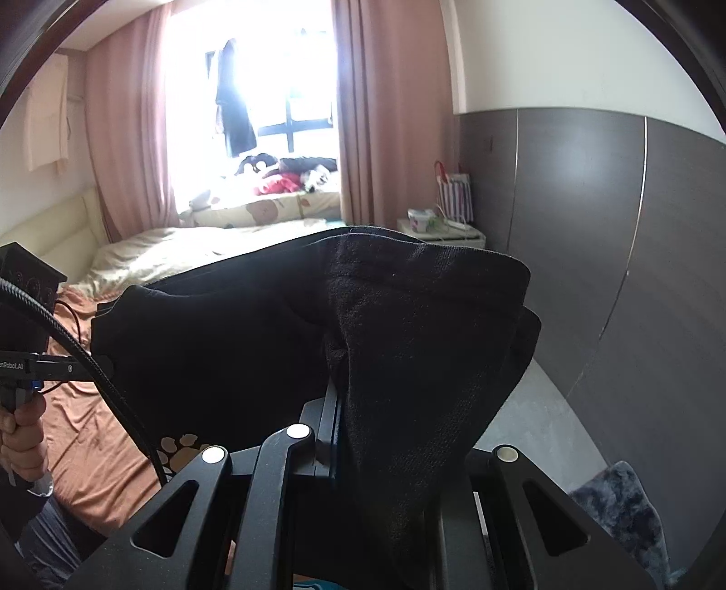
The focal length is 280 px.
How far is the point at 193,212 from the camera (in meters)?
1.510

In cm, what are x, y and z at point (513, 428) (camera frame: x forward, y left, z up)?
(85.4, -53.4, -41.8)

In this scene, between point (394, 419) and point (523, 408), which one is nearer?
point (394, 419)

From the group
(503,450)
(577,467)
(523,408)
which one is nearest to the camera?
(503,450)

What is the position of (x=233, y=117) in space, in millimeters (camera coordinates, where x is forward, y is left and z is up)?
(1442, 826, 1240)

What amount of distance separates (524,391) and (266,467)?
1.189m

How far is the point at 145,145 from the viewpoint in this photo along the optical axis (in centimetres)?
103.0

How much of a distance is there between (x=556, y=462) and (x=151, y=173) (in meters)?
2.235

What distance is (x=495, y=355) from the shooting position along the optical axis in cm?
8.0

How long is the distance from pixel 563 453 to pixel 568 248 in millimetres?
733

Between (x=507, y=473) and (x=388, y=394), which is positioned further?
(x=388, y=394)

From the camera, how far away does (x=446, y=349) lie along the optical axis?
8.5 centimetres

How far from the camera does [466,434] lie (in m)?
0.075

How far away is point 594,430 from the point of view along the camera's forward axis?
737mm

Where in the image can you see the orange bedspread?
[91,459]

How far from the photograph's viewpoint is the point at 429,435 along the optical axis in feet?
0.255

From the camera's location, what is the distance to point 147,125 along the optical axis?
0.975 m
